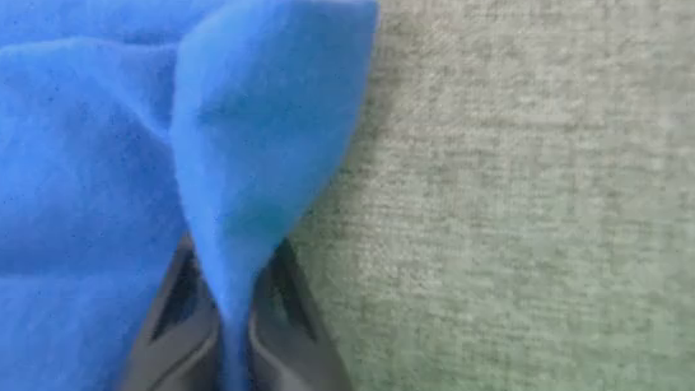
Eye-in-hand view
The spot at 336,210 appears at a camera distance of 4 in.
From the viewpoint of this photo, the spot at 259,45 is 3 in away.
In this image, the depth of the spot at 239,213 is roughly 3 in.
Looking through the camera, the spot at 38,196 is about 4 in away.
The spot at 648,325 has a depth from the camera of 4 in.
The Euclidean distance from the spot at 336,210 to the spot at 483,127 measures 1 in.
